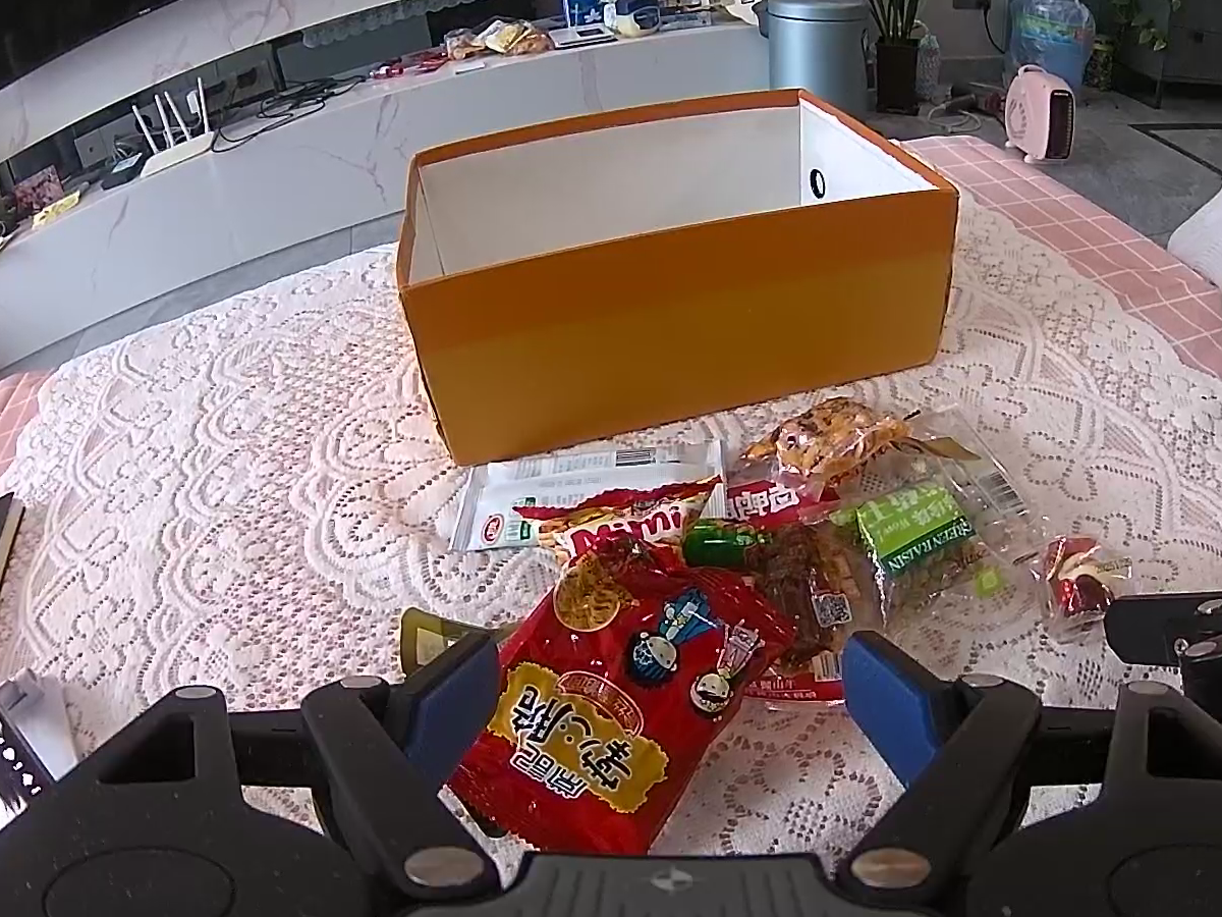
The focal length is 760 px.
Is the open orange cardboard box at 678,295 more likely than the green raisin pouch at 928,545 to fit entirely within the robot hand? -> No.
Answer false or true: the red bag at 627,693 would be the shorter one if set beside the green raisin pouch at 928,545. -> False.
